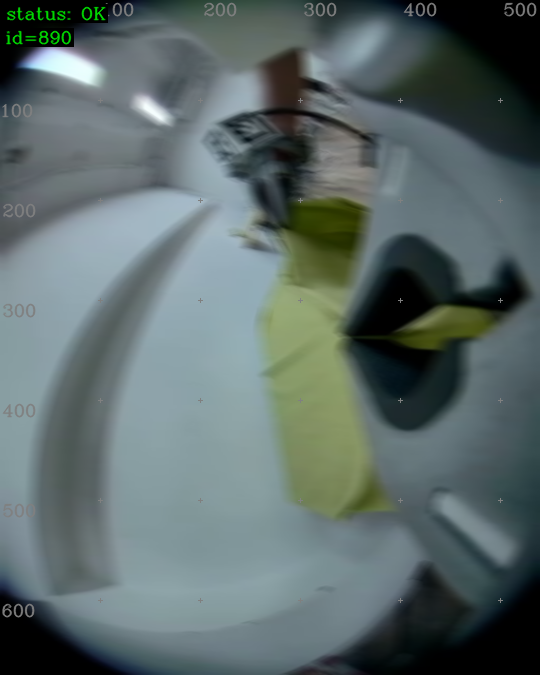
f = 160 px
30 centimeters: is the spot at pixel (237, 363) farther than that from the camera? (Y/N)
Y

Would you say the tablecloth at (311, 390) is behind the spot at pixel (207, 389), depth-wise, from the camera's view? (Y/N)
N

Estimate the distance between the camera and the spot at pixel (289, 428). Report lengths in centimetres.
About 46.7 centimeters from the camera.

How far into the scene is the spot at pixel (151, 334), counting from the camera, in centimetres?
That's 63.4 centimeters.

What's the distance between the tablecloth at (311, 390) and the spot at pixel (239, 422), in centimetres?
33.8 centimeters

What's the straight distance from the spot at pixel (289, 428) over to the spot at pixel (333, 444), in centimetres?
They're about 18.1 centimeters apart.

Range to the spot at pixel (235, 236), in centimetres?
It's roughly 192.4 centimeters from the lens.

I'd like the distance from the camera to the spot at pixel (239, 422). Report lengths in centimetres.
58.0 centimeters.

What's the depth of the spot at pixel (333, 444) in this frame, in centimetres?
That's 31.2 centimeters.

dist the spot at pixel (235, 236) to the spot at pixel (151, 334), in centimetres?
Roughly 187.9 centimeters.

